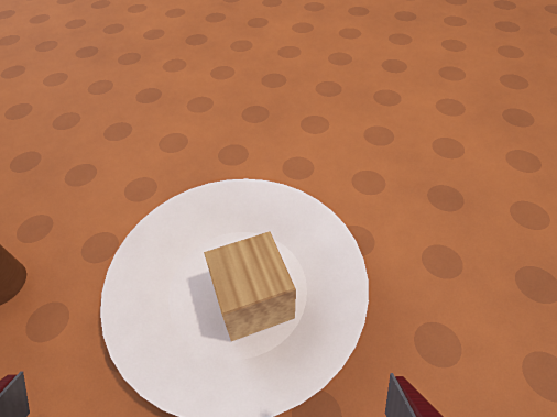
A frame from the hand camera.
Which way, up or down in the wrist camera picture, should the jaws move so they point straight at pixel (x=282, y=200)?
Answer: up
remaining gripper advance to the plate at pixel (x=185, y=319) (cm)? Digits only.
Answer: 10.9
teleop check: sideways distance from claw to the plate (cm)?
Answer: 2.8 to the left
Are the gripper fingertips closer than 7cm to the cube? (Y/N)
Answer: N
